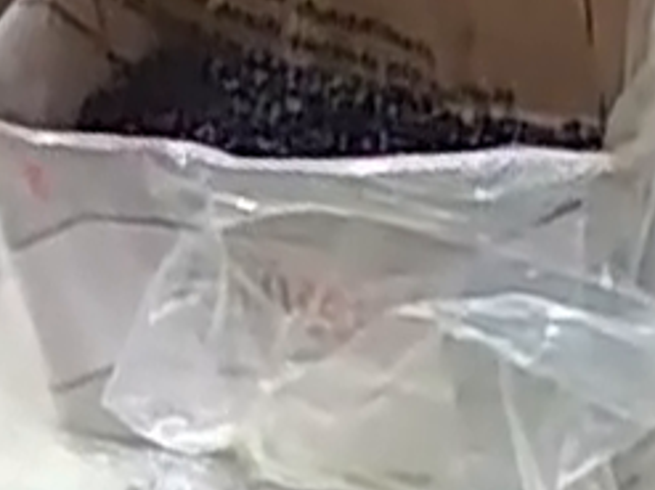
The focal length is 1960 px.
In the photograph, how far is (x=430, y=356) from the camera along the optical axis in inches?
13.44

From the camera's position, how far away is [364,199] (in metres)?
0.334

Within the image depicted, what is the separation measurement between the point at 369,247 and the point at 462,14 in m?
0.076

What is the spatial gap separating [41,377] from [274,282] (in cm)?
6.5

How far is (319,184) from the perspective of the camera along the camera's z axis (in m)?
0.332

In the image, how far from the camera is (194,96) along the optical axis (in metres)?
0.408

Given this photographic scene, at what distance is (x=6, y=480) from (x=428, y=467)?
87mm

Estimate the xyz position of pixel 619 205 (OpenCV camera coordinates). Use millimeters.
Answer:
(49, -7, 330)

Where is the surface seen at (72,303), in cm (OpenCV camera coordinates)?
(-4.8, 1.1, 37.4)

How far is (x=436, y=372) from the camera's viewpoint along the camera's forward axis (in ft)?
1.130

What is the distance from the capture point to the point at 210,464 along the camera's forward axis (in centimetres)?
38.0

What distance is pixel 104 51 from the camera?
40.0cm

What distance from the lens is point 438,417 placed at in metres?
0.352

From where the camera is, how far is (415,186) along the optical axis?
1.081ft

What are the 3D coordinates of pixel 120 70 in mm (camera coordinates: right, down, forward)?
(-43, -36, 409)

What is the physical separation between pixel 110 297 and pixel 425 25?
0.089 m

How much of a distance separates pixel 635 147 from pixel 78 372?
0.121 metres

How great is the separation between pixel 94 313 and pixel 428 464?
0.069m
